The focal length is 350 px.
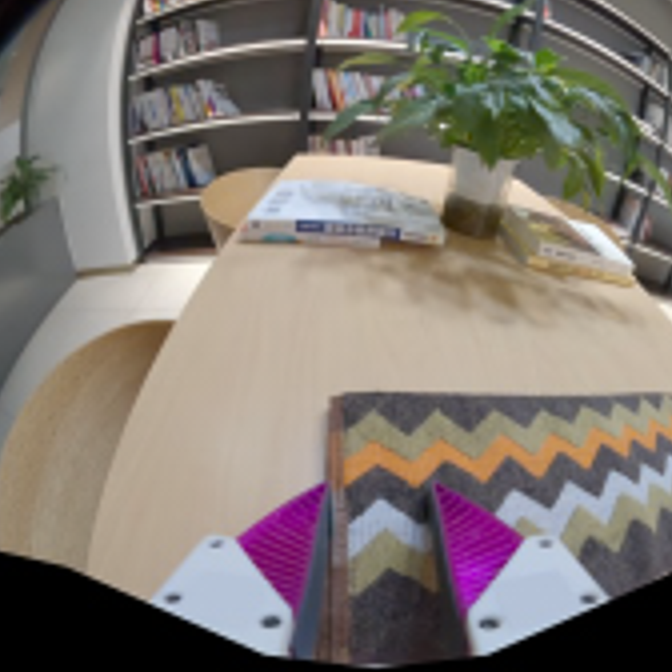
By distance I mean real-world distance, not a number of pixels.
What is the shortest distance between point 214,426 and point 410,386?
152 mm

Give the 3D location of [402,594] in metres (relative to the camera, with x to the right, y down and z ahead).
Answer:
(0.030, 0.131, 0.140)

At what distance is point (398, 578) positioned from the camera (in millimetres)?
147

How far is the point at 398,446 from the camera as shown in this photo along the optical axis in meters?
0.214

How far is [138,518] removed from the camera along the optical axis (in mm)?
177

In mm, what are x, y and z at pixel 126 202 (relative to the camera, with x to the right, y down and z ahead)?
(-1298, -814, 1717)

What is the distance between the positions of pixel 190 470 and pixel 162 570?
0.075 meters

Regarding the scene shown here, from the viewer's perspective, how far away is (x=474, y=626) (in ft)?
0.181

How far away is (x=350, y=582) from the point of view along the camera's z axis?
14.6 cm

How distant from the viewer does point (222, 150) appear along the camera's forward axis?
1.833m

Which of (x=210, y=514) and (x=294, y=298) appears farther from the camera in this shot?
(x=294, y=298)

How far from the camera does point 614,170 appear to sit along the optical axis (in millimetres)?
1606

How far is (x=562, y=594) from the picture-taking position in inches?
2.25

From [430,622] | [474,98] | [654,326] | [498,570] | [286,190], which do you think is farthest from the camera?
[286,190]

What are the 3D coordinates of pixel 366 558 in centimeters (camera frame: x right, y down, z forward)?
(1.3, 11.6, 15.7)

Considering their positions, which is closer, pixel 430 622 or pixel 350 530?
pixel 430 622

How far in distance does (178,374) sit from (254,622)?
245 millimetres

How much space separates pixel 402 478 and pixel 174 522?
0.484ft

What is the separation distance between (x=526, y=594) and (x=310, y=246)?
43.7 centimetres

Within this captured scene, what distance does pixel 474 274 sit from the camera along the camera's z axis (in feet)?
1.335

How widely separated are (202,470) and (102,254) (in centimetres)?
231.5

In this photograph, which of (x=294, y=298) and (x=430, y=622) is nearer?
(x=430, y=622)

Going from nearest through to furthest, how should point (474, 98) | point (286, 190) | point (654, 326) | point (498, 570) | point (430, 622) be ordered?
point (498, 570) → point (430, 622) → point (474, 98) → point (654, 326) → point (286, 190)
